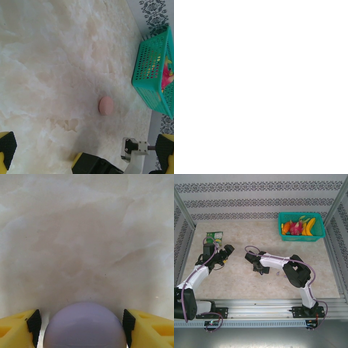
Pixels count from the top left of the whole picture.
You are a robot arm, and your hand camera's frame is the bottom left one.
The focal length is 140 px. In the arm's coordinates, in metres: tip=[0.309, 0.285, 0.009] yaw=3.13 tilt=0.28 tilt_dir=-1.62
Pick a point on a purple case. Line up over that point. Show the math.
Purple case: at (84, 331)
Where the gripper would land: (82, 316)
Offset right in the image ≈ 0.001 m
Offset up in the image ≈ 0.001 m
Image right, in the arm's axes = (cos(yaw), sin(yaw)) = (cos(3.13), sin(3.13)) = (-1.000, 0.012)
Image up, in the arm's axes = (-sin(yaw), cos(yaw)) = (-0.012, -1.000)
Move = offset right × image right + offset up × image up = 0.001 × (-1.000, 0.012) + 0.001 × (-0.012, -1.000) = (-0.001, -0.001) m
New position = tip + move = (0.309, 0.285) + (-0.001, -0.001) = (0.308, 0.284) m
Distance to move = √((-0.001)² + (-0.001)²) = 0.001 m
Lined up before moving (within 0.02 m)? 0.001 < 0.02, so yes
